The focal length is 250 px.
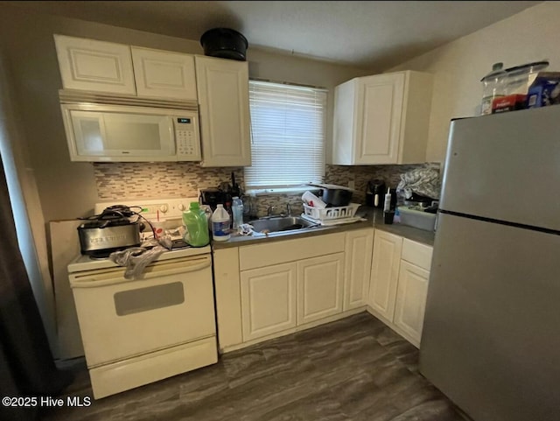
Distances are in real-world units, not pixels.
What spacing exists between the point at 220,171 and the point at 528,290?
1.91m

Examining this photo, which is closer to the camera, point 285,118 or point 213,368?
point 213,368

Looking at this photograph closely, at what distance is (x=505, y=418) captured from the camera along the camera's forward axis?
1.12 m

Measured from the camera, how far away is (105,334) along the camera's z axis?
1371mm

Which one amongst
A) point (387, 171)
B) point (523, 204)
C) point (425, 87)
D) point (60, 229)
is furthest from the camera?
point (387, 171)

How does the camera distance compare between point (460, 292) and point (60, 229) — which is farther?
point (60, 229)

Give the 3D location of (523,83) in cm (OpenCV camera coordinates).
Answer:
(124, -64, 125)

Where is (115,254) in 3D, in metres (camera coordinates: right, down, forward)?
(-0.88, 0.23, 1.32)

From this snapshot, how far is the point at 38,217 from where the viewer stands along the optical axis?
5.01ft

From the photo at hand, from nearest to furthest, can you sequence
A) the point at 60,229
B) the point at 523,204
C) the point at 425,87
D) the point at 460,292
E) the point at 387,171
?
1. the point at 523,204
2. the point at 460,292
3. the point at 60,229
4. the point at 425,87
5. the point at 387,171

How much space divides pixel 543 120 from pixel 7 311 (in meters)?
2.45

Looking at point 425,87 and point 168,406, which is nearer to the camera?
point 168,406

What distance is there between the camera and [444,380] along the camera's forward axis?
136 centimetres

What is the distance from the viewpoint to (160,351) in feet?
4.91

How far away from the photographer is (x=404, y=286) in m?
1.76

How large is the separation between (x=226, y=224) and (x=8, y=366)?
1.23 m

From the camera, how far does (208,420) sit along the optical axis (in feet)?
4.28

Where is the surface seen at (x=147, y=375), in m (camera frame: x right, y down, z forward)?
(-0.79, 0.99, 1.48)

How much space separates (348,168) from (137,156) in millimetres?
1899

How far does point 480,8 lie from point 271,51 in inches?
67.2

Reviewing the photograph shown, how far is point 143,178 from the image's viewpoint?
1.79m

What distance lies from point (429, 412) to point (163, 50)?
2.65m

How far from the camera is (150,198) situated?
5.96ft
